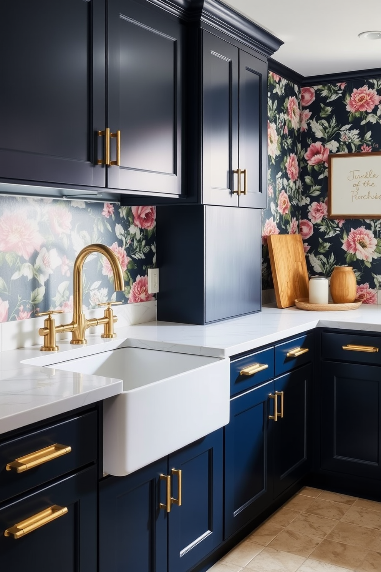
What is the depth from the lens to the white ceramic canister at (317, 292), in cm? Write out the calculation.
Opposite edges: (318, 276), (318, 304)
Actual size across the view ≈ 16.2 cm
Size in pixels = 304 − 276 = 28 px
Focal length ≈ 620 px
Distance = focal length × actual size / size in pixels = 620 × 16.2 / 28 = 358.7 cm
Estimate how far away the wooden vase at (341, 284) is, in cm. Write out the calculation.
Opposite edges: (343, 266), (343, 303)
Actual size across the view ≈ 22.1 cm
Size in pixels = 303 − 266 = 37 px
Distance = focal length × actual size / size in pixels = 620 × 22.1 / 37 = 370.3 cm
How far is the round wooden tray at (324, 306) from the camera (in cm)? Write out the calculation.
Opposite edges: (294, 305), (359, 306)
Actual size across the view ≈ 36.4 cm
Size in pixels = √((359 − 294)² + (306 − 305)²) = 65 px
Distance = focal length × actual size / size in pixels = 620 × 36.4 / 65 = 347.2 cm
